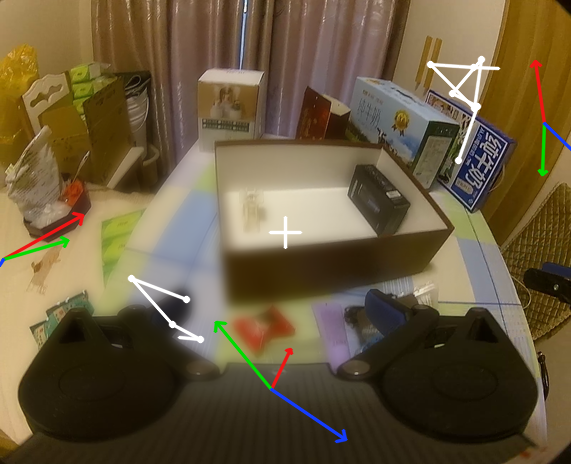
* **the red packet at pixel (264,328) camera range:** 0.30 meters.
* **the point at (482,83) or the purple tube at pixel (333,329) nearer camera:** The purple tube at pixel (333,329).
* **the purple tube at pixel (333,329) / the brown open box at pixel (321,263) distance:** 0.09 meters.
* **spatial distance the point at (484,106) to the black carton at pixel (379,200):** 0.48 meters.
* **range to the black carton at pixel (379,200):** 0.45 meters.
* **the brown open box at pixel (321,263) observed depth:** 0.31 meters.
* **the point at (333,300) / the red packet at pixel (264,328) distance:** 0.12 meters.
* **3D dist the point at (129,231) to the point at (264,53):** 0.96 meters.
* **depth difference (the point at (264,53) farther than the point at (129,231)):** 0.41 meters.
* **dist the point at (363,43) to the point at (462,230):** 1.02 meters.
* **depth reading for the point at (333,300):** 0.38 meters.
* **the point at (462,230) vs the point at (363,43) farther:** The point at (363,43).
